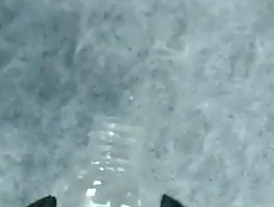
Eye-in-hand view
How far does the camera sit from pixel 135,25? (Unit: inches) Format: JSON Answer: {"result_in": 5.6}
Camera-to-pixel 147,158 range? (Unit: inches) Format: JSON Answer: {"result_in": 5.9}
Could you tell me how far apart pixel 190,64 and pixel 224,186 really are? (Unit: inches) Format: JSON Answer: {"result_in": 1.9}
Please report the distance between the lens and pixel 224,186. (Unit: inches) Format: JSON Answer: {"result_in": 6.2}
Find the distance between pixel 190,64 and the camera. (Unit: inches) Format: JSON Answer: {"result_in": 5.8}
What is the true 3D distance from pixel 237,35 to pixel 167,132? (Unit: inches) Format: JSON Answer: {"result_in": 1.6}
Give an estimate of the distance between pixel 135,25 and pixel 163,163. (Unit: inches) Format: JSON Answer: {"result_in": 2.0}
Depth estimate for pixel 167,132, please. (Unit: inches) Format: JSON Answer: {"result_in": 5.9}
